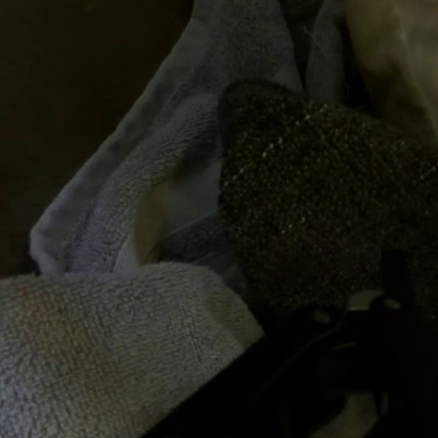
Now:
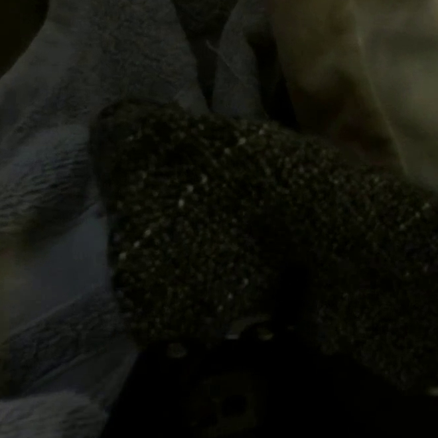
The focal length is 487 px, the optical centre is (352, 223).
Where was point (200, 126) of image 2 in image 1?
[282, 105]
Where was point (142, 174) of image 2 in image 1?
[250, 131]
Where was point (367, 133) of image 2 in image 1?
[410, 104]
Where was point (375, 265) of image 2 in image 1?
[403, 200]
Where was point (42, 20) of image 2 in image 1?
[189, 17]
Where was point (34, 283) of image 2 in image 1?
[184, 202]
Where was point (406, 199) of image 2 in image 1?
[426, 154]
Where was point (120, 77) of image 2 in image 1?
[240, 59]
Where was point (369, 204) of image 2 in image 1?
[399, 156]
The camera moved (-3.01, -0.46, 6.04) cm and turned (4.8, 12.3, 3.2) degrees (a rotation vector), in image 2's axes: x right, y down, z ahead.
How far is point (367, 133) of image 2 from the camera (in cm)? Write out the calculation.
In image 1: (410, 104)
Lens distortion: small
With the camera's turn undone = (410, 104) rotated by (-4.8, -12.3, -3.2) degrees = (299, 147)
Disparity in x = 299 - 367 = -68 px
Pixels from centre = 299 - 352 = -53 px
Depth = (focal length × move right - pixels from centre × move ahead) / disparity = (487 × (-3.01) - (-53) × 6.04) / (-68) = (-1465.87 - (-320.12)) / (-68) = -1145.75 / (-68) = 16.8 cm
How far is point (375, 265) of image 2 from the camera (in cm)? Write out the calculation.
In image 1: (403, 200)
Lens distortion: small
With the camera's turn undone = (403, 200) rotated by (-4.8, -12.3, -3.2) degrees = (298, 241)
Disparity in x = 298 - 375 = -77 px
Pixels from centre = 298 - 352 = -54 px
Depth = (focal length × move right - pixels from centre × move ahead) / disparity = (487 × (-3.01) - (-54) × 6.04) / (-77) = (-1465.87 - (-326.16)) / (-77) = -1139.71 / (-77) = 14.8 cm
